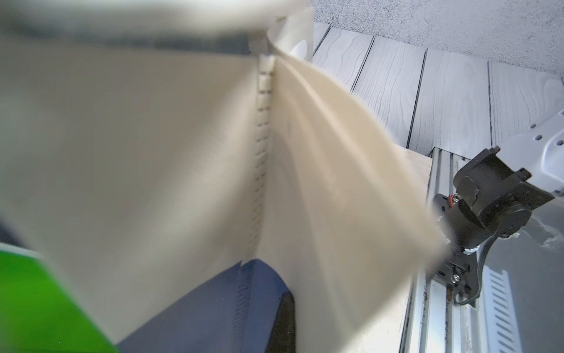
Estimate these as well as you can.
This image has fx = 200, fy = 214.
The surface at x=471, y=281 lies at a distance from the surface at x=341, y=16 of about 24.2 inches.
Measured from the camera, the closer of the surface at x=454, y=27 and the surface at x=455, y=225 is the surface at x=455, y=225.
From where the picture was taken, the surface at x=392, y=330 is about 10.0 inches away.
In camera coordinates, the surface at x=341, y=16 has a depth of 20.6 inches.
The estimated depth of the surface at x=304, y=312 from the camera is 2.6 inches.
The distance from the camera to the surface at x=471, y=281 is 11.7 inches.
